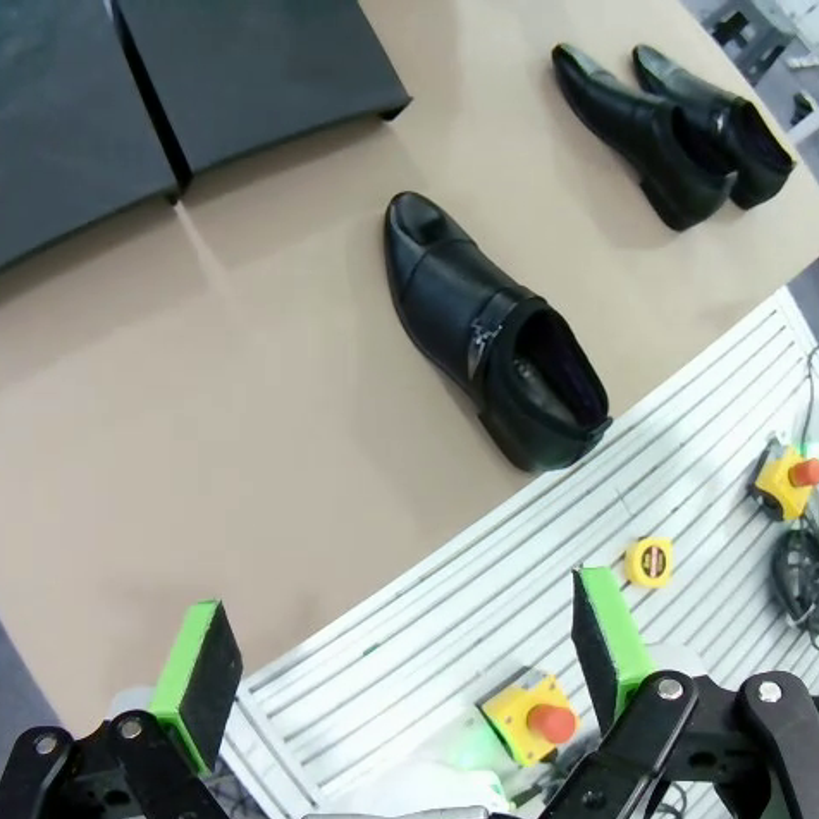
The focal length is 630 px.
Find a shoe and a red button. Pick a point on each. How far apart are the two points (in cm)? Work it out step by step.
Shoe: at (480, 326), depth ~ 47.3 cm
Red button: at (556, 723), depth ~ 53.4 cm
Gap across the image ~ 37.0 cm
Depth gap = 53.4 - 47.3 = 6.1 cm
Straight-line distance = sqrt(gap across the image**2 + depth gap**2) = sqrt(37.0**2 + 6.1**2) = 37.5 cm
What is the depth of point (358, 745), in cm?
57.5
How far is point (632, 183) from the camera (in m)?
0.659
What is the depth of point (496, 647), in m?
0.638
